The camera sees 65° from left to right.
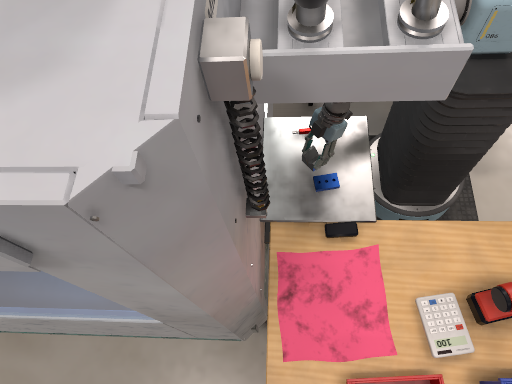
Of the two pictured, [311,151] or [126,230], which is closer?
[126,230]

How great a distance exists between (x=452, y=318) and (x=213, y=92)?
88.0 cm

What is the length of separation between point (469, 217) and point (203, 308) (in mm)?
1804

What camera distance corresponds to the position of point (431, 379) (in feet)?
2.961

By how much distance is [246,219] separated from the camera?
84.2 centimetres

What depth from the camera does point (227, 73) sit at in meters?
0.423

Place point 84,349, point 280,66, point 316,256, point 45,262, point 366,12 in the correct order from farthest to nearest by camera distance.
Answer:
point 84,349
point 316,256
point 366,12
point 280,66
point 45,262

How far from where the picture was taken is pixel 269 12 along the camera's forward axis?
72.2 cm

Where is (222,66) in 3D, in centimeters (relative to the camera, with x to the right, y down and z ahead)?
(-3.4, -12.8, 41.4)

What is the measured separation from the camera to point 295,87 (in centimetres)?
60.5

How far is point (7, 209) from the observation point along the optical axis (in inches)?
13.11

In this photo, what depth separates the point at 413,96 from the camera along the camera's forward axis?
24.12 inches

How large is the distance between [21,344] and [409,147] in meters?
2.069

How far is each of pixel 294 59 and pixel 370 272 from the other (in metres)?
0.710

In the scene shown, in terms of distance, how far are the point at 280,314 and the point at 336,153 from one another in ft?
1.656

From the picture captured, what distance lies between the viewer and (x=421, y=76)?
57.2 centimetres

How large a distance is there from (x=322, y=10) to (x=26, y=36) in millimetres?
347

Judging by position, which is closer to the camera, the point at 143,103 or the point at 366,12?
the point at 143,103

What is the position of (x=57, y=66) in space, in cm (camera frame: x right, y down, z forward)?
(-18.5, -11.7, 37.8)

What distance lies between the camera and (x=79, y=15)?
404mm

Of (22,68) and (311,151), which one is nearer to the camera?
(22,68)

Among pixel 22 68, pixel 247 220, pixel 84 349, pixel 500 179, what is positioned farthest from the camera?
pixel 500 179

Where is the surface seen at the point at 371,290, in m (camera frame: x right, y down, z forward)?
(0.304, 0.259, 1.064)
